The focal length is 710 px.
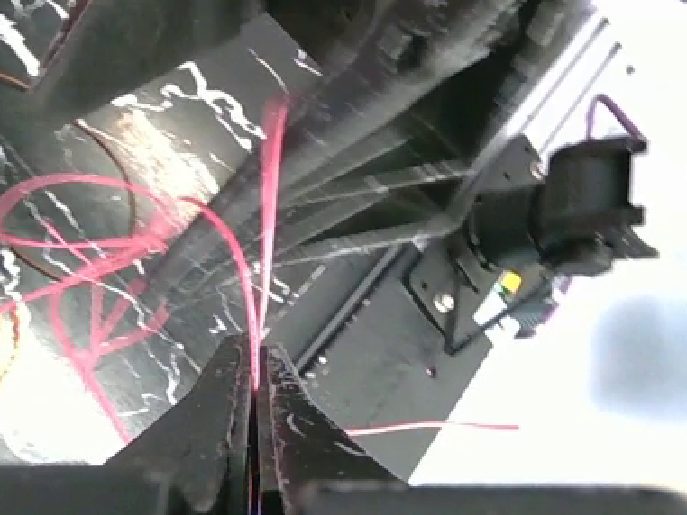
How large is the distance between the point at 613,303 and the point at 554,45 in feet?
2.048

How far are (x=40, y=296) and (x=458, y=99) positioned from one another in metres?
0.300

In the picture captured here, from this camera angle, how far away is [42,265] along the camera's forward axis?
37.8 centimetres

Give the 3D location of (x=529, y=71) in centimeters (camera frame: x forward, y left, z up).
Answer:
(13.5, -3.4, 3.5)

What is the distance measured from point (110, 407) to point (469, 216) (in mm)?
321

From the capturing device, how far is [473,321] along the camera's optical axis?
57.7 cm

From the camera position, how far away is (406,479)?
73 millimetres

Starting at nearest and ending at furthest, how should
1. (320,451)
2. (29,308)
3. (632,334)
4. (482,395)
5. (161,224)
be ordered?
(320,451) → (29,308) → (161,224) → (482,395) → (632,334)

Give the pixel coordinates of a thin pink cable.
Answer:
(274, 177)

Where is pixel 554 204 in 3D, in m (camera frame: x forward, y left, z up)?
(0.501, -0.144, 0.037)

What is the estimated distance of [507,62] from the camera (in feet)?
0.450

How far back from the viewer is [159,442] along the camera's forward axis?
8.6 cm

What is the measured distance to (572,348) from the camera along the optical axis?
0.666 meters

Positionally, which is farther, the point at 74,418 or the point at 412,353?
the point at 412,353

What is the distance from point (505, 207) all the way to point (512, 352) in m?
0.134

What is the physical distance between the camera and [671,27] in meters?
0.738

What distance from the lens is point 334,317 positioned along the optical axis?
0.507 metres

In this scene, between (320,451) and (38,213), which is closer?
(320,451)
